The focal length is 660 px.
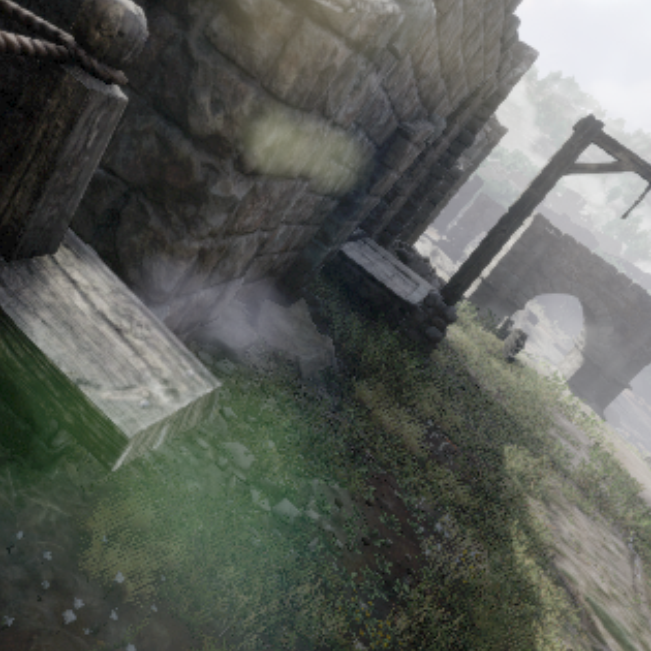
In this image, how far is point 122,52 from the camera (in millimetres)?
1665

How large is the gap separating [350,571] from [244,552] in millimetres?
1118

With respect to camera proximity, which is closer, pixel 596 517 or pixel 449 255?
pixel 596 517

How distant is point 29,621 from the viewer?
10.8 feet

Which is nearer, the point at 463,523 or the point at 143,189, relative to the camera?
the point at 143,189

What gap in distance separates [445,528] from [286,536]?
7.62ft

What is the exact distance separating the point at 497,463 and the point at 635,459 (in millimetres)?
10855

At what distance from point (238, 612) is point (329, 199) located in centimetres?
499

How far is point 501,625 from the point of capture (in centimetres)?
614

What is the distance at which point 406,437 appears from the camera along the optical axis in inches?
321

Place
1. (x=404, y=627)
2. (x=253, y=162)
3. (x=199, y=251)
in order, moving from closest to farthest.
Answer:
(x=253, y=162) → (x=199, y=251) → (x=404, y=627)

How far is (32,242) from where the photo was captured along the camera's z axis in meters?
1.87

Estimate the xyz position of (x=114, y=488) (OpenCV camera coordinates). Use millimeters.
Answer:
(-1361, 1011, 4340)

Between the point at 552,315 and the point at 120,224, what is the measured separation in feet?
259

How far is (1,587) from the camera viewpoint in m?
3.30

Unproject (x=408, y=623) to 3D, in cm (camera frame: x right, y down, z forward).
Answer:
(54, 199, 504)

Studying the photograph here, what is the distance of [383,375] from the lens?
360 inches

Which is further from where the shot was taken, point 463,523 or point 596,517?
point 596,517

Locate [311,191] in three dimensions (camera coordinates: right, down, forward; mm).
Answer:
(-158, -1411, 6702)

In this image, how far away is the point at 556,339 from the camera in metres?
63.6

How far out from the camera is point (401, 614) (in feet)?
17.2

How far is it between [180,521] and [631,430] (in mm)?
60562

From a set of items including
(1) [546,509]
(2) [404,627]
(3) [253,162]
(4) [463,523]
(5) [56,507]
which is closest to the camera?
(3) [253,162]
